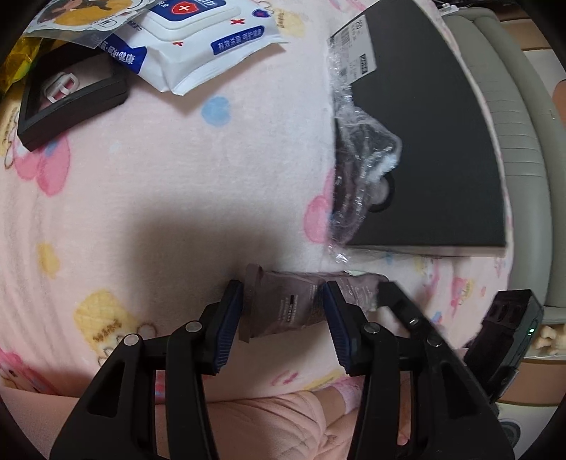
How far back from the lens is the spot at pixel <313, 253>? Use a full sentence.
From the lens, the spot at pixel <313, 253> is about 14.3 cm away.

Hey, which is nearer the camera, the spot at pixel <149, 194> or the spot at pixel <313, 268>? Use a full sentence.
Between the spot at pixel <149, 194> and the spot at pixel <313, 268>, the lens is nearest to the spot at pixel <149, 194>.

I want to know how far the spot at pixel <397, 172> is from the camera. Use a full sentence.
The spot at pixel <397, 172> appears at a camera distance of 10.6 cm.

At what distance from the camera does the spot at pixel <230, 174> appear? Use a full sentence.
Measured from the camera, the spot at pixel <230, 174> is 11.1 cm away.

